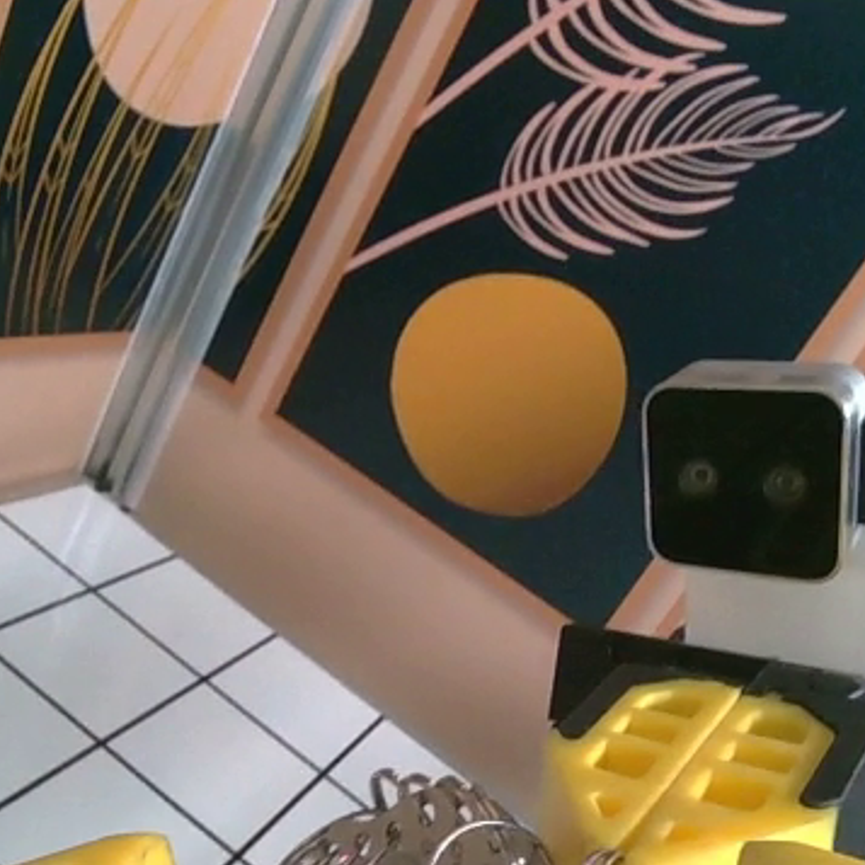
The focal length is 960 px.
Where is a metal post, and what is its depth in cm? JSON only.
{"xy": [216, 216], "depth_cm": 71.9}
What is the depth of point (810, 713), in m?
0.176
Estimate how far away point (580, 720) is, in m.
0.178
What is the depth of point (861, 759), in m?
0.160
